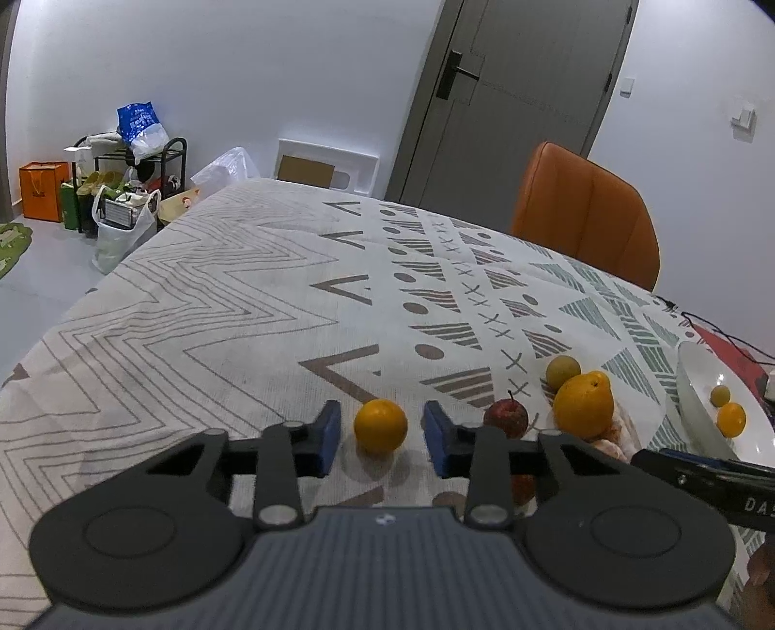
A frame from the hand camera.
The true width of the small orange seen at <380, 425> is 2.4 cm.
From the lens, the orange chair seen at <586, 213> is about 72.3 cm away.
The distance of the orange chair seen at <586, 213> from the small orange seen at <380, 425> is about 80.2 cm.
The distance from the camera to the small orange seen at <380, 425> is 15.2 cm.
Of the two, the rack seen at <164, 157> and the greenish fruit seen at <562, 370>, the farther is the rack.
